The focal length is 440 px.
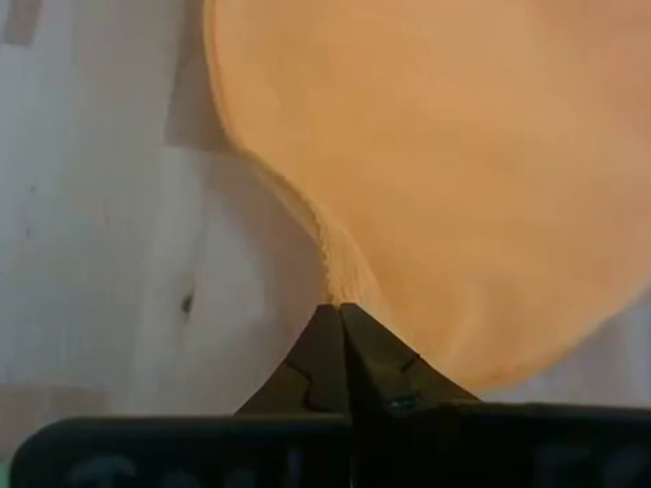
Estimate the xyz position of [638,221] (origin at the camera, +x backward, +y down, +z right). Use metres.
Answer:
(-0.172, -0.008, 0.115)

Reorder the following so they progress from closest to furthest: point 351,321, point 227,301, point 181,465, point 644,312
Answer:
point 181,465
point 351,321
point 227,301
point 644,312

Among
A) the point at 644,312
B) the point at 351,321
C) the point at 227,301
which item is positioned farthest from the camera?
the point at 644,312

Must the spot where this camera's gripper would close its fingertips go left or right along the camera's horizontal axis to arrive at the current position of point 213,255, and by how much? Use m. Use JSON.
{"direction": "left", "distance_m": 0.035}

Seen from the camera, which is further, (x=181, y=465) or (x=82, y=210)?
(x=82, y=210)

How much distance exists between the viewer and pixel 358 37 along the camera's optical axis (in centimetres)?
15.7

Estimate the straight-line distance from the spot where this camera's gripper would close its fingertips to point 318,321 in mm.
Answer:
17

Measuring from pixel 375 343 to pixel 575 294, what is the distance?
10.9 cm

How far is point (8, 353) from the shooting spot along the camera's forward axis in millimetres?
108

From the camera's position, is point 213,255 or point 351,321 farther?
point 213,255

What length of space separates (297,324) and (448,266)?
0.172ft

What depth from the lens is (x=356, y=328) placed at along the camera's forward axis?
0.090 m

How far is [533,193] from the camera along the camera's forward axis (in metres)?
0.162

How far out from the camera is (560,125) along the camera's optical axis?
172mm

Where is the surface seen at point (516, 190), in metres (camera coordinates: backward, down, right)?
(-0.160, -0.019, 0.066)

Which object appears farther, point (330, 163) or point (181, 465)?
point (330, 163)

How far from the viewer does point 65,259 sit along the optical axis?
0.385 ft

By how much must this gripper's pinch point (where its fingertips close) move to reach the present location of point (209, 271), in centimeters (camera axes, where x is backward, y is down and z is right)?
(-1.9, -1.1, -3.5)

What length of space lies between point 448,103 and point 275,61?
0.205ft

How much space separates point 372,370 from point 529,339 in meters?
0.098

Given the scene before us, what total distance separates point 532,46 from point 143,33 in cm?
14.5

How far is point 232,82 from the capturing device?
0.142m

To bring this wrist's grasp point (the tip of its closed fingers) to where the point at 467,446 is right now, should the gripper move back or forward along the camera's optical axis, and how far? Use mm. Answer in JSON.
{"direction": "back", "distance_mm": 66}

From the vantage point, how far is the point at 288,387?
65 millimetres

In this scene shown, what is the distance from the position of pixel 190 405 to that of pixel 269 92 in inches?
3.94

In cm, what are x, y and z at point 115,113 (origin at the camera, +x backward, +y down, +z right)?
(-13.1, -4.1, -6.5)

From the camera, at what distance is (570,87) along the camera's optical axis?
0.177m
